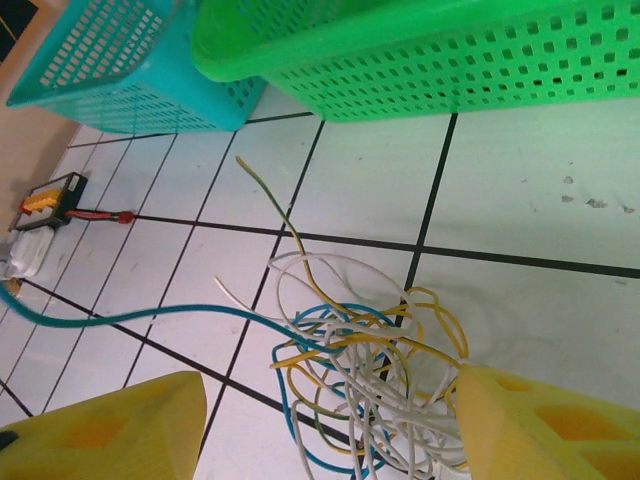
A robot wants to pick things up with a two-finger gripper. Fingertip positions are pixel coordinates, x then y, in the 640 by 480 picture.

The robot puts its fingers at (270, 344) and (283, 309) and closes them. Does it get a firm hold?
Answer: Yes

